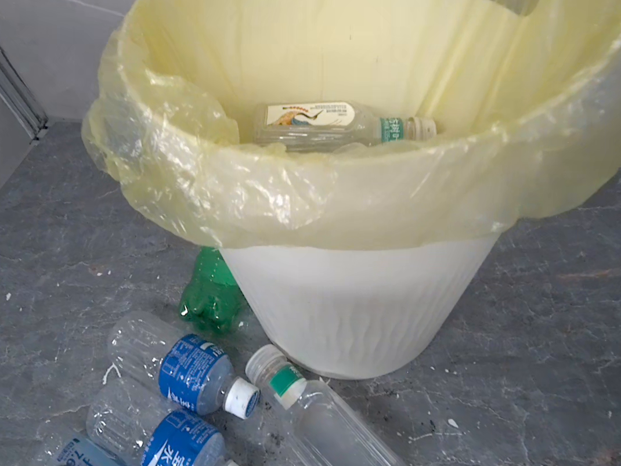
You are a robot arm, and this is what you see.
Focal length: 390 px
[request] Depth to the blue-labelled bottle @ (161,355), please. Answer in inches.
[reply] 15 inches
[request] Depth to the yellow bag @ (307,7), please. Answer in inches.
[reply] 13 inches
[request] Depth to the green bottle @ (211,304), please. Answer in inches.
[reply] 16 inches
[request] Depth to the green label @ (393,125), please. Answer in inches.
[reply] 14 inches
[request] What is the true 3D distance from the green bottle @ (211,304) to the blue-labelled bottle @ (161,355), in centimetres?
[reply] 7 centimetres
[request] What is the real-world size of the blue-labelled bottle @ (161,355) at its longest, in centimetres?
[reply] 17 centimetres
